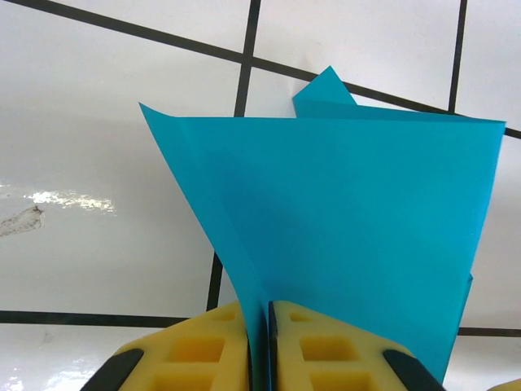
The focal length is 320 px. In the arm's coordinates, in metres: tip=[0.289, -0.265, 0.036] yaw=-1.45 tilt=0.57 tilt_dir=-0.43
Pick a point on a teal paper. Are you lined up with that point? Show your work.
Teal paper: pixel (348, 217)
Spot straight below the gripper: (238, 288)
Gap right in the image ≈ 0.045 m
Gap up in the image ≈ 0.027 m
Image right, in the arm's axes = (cos(yaw), sin(yaw)) = (cos(-1.45), sin(-1.45)) = (0.121, -0.993)
Image up, in the arm's axes = (-sin(yaw), cos(yaw)) = (0.993, 0.121)
Move = gap right × image right + gap up × image up = 0.045 × (0.121, -0.993) + 0.027 × (0.993, 0.121) = (0.032, -0.041) m
Target = tip + move = (0.289, -0.265) + (0.032, -0.041) = (0.321, -0.306) m
Length of the move = √(0.032² + (-0.041)²) = 0.052 m
Lined up (within 0.02 m)? 0.052 ≥ 0.02, so no
